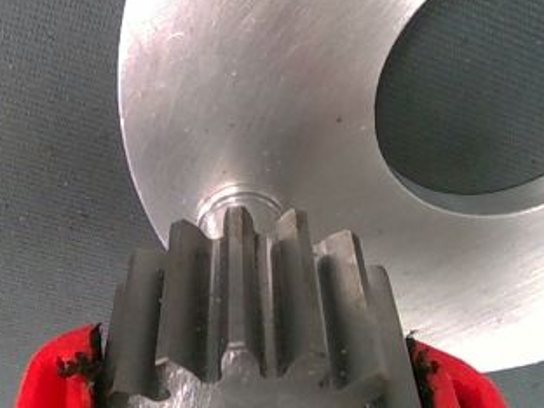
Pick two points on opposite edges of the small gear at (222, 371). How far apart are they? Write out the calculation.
Real size ≈ 3.7 cm
Edges: (105, 371), (410, 371)
Apparent size = 410 - 105 = 305 px
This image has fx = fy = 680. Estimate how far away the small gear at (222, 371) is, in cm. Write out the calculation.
Depth = focal length * real size / apparent size = 680 * 3.7 / 305 = 8.2 cm
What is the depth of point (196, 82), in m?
0.119
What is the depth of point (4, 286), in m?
0.150
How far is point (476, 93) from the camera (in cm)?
12.7
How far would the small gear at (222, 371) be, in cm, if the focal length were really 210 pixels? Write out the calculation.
Depth = focal length * real size / apparent size = 210 * 3.7 / 305 = 2.5 cm
